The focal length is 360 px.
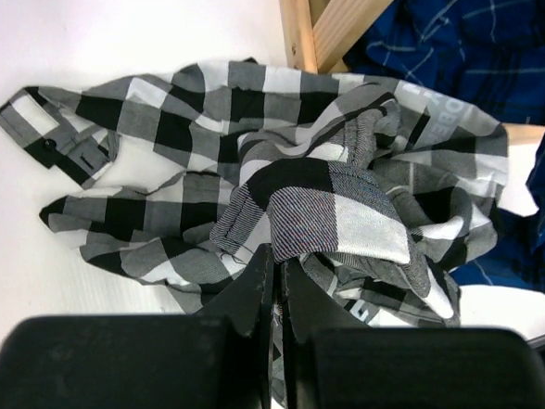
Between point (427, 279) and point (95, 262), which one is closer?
point (427, 279)

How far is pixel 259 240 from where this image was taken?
14.4 centimetres

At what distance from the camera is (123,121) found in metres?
0.379

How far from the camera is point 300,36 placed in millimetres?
388

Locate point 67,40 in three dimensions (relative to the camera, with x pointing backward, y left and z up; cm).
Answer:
(-38.5, 22.0, 17.6)

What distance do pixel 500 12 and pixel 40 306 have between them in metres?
0.564

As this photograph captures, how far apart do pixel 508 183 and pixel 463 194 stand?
29.3cm

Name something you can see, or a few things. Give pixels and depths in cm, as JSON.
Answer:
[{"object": "shirt", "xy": [204, 132], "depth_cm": 38.5}]

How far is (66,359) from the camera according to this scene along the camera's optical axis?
3.2 cm

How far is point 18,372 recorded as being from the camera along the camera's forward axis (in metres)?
0.032

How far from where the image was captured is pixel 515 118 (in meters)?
0.397

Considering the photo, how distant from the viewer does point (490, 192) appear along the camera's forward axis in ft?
0.996

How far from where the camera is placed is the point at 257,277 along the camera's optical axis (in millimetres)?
105

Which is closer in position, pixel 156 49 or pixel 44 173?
pixel 44 173

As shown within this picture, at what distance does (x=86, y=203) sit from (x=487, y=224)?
0.372 m

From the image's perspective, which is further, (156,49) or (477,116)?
(156,49)

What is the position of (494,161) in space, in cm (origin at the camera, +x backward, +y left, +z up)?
(-31.1, -19.3, 3.7)

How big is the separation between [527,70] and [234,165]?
1.087 ft
